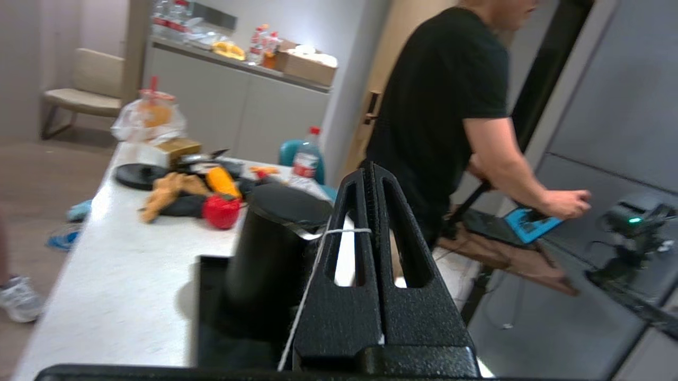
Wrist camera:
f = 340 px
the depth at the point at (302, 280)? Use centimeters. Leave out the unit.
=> 44.2
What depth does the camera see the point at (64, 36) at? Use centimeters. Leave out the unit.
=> 288.9
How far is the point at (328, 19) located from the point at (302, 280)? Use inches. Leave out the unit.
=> 85.7
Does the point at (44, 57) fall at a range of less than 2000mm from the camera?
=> No.
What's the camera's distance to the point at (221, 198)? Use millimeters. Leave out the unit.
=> 706
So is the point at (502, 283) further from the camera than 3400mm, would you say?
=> No.
